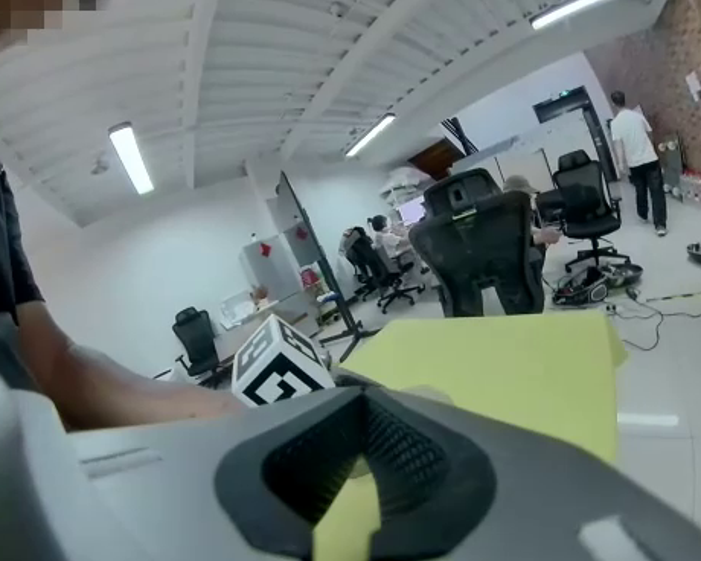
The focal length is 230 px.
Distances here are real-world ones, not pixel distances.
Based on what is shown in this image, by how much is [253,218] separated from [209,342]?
1905 millimetres

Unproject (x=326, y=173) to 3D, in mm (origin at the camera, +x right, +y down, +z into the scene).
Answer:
(-453, -1978, 4033)

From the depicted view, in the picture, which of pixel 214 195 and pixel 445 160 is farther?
pixel 445 160

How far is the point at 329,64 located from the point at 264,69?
2.350ft

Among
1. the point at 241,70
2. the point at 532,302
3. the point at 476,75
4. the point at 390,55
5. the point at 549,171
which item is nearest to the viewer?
the point at 532,302

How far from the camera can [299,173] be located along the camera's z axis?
3738 mm

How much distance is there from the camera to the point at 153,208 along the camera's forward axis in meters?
2.655

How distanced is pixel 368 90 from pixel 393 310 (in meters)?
3.010

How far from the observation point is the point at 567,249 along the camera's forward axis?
2075mm

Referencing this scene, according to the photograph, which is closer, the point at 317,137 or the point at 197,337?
the point at 197,337

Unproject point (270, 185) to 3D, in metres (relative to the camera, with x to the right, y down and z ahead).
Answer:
(-1.283, -1.500, 3.439)

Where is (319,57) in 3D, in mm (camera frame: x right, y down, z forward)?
(-352, -2234, 1764)

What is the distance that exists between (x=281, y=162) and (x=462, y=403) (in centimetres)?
413.4

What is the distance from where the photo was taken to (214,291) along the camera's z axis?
9.940 feet

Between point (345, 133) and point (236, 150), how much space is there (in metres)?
1.835

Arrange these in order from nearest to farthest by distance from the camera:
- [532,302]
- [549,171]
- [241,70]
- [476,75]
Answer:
1. [532,302]
2. [241,70]
3. [476,75]
4. [549,171]

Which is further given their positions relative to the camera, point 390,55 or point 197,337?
point 197,337

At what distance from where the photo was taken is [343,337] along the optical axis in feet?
8.636

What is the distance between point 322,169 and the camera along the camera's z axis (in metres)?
3.991

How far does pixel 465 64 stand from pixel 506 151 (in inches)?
75.75

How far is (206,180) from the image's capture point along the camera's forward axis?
121.78 inches

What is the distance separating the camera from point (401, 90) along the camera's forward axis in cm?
282.2

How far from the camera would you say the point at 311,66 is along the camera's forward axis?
1.868 metres
